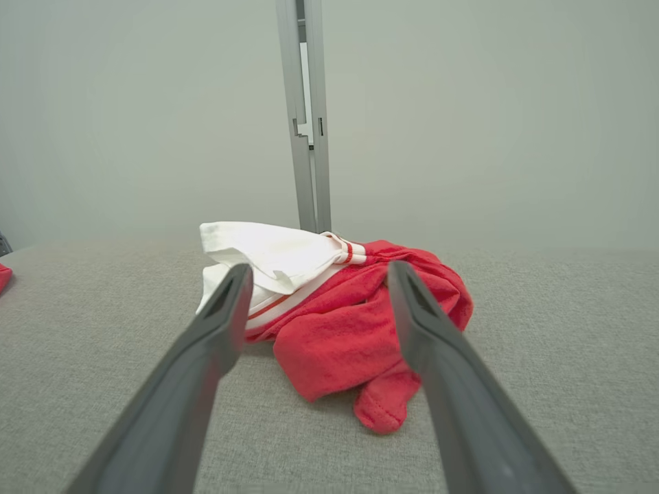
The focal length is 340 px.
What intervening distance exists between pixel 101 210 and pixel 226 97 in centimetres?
49.7

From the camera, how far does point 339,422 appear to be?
0.745 ft

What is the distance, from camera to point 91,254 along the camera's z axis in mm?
489

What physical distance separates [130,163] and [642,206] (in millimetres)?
1126

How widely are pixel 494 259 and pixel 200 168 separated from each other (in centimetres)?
65.9

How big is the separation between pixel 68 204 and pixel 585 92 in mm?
1231

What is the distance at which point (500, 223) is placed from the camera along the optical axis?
0.74 m

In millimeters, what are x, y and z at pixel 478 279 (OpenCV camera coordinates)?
(161, 35, 376)

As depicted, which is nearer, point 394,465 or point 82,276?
point 394,465

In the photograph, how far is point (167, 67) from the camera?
27.44 inches

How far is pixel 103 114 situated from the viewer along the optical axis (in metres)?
0.76

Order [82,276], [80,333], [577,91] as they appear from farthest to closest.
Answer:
[577,91] > [82,276] > [80,333]

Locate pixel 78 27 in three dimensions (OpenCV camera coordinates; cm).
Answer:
(-54.6, -48.0, 68.2)

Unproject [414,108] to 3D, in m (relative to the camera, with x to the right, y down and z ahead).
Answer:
(0.165, -0.269, 0.668)

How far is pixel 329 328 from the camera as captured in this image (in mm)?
229

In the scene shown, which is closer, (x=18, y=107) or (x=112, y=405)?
(x=112, y=405)

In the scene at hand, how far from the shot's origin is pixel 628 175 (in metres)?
0.66

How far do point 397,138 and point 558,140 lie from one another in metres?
0.30

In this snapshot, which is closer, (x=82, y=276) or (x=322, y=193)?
(x=82, y=276)

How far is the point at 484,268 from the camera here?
399mm

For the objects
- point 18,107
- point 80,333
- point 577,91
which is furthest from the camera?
point 18,107

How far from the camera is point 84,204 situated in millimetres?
889

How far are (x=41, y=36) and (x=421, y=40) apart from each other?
83.0cm
